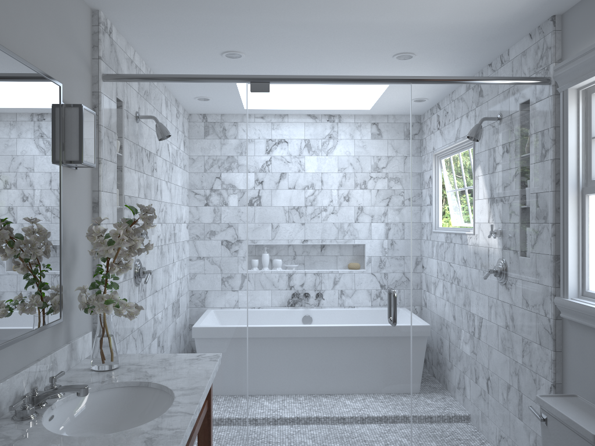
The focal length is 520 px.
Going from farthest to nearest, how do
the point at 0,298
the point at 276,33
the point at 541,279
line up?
the point at 541,279 → the point at 276,33 → the point at 0,298

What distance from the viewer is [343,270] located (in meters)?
6.63

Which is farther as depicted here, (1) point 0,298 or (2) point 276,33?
(2) point 276,33

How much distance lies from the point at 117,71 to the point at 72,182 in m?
0.81

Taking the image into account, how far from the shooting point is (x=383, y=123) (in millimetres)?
7686

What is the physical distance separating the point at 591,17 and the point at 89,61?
2.35 meters

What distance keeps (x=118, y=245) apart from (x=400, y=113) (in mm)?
6324

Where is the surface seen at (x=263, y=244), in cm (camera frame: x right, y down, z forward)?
(-45, 28, 680)

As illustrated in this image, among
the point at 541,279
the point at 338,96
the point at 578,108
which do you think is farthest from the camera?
the point at 338,96

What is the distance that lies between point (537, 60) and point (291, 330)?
12.2ft

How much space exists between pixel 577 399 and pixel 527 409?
285 centimetres

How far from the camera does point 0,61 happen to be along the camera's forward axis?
1653 millimetres

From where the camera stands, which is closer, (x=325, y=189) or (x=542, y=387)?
(x=542, y=387)

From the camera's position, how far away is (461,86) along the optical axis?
711 cm

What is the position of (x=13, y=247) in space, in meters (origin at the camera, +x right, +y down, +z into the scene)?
(-0.95, 0.08, 1.73)

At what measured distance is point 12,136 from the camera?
1724 mm

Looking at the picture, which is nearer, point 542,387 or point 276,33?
point 276,33

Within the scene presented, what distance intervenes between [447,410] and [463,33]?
3.92 metres

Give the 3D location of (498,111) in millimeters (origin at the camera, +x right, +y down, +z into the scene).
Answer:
(2515, -1394, 6455)

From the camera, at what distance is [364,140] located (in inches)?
297

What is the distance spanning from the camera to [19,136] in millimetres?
1768

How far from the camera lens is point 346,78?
2582 mm

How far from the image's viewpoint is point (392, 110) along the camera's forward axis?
7616 millimetres
